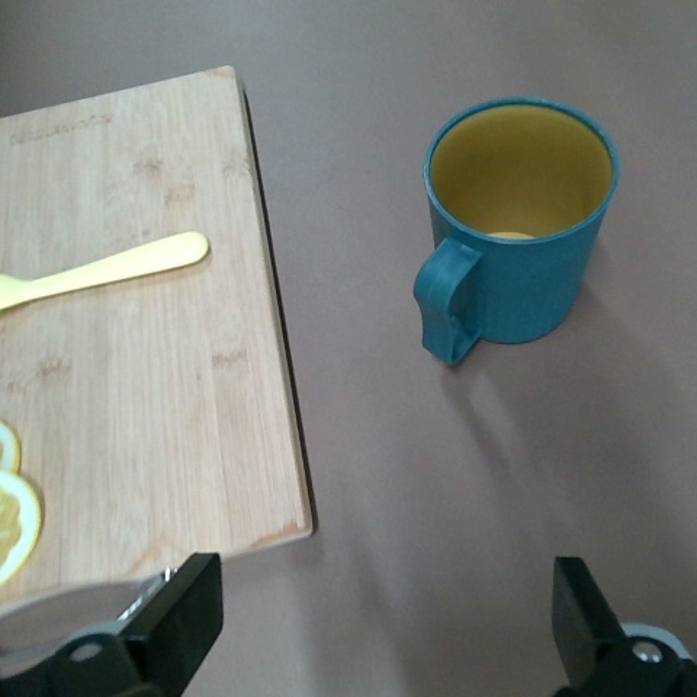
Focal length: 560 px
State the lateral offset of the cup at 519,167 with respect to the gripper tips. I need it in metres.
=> right: 0.058
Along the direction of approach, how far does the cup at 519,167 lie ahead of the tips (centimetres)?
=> 14.0
